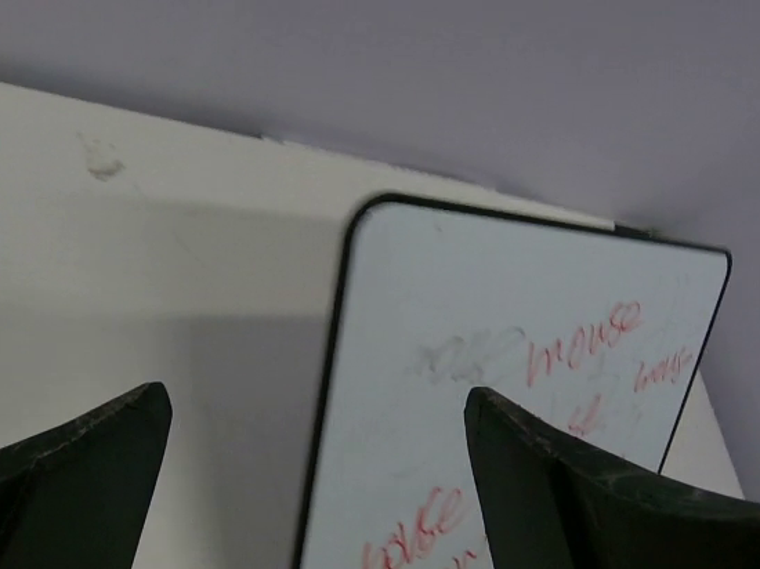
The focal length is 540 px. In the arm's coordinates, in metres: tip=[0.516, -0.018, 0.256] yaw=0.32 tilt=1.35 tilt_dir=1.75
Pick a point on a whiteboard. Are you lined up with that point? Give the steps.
Whiteboard: at (579, 321)
Spot straight below the gripper: (118, 496)
Gap right in the picture ≈ 0.250 m
Gap up in the picture ≈ 0.118 m
Picture right, in the arm's axes = (cos(yaw), sin(yaw)) = (cos(0.32), sin(0.32)) = (0.949, 0.315)
Picture up, in the arm's axes = (-sin(yaw), cos(yaw)) = (-0.315, 0.949)
Move = gap right × picture right + gap up × picture up = 0.250 × (0.949, 0.315) + 0.118 × (-0.315, 0.949) = (0.200, 0.191) m
New position = tip + move = (0.516, -0.018) + (0.200, 0.191) = (0.716, 0.173) m
Length of the move = √(0.200² + 0.191²) = 0.277 m
Lined up (within 0.02 m)? 0.277 ≥ 0.02, so no
